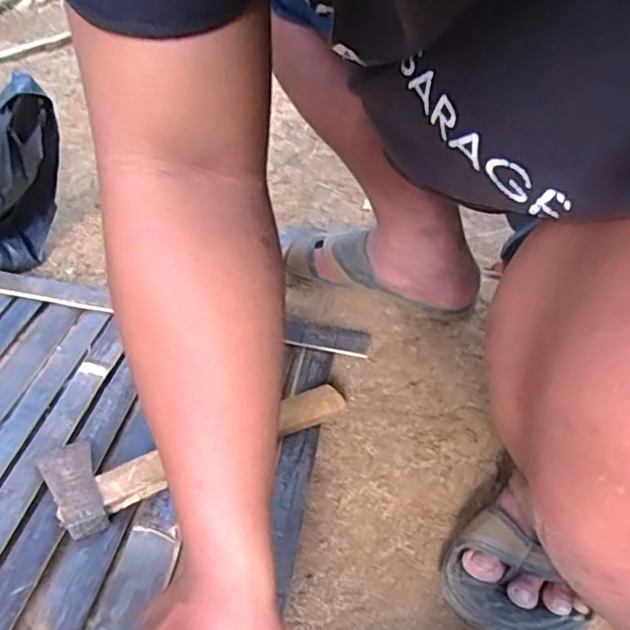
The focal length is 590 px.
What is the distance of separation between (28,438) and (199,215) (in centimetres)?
33.5

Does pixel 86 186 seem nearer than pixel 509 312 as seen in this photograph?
No

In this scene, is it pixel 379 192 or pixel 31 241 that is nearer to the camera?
pixel 379 192

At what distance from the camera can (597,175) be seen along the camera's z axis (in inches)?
7.83

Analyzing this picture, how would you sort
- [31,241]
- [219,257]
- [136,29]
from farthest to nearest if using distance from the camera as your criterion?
[31,241], [219,257], [136,29]

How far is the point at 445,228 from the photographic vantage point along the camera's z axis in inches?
25.47

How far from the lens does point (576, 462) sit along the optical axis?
169mm

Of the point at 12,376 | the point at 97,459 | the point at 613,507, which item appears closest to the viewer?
the point at 613,507

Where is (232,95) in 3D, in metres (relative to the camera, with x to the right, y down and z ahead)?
(-0.040, -0.100, 0.281)

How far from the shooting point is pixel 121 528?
0.456 metres

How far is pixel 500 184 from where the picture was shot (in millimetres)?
243

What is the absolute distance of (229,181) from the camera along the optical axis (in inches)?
12.25

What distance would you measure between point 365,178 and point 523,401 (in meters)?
0.476

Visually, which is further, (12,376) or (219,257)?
(12,376)

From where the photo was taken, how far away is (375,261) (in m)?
0.687

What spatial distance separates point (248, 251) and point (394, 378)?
0.356 m

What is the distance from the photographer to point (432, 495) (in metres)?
0.526

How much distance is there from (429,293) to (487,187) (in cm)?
42.9

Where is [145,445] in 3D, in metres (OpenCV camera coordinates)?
(-0.152, 0.118, 0.508)

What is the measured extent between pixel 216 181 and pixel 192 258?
45mm

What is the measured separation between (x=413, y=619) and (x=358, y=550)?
0.225 feet

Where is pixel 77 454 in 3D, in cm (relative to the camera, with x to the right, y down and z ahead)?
(-20.6, 12.0, 48.2)

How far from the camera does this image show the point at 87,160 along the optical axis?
1.012 meters
